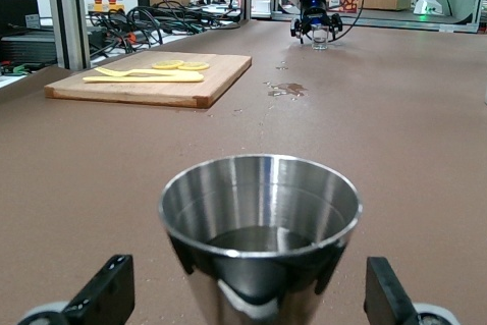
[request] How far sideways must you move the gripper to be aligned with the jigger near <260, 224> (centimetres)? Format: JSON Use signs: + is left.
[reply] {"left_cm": -0.6}
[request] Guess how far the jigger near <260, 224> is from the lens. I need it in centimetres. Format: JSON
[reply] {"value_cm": 11.7}
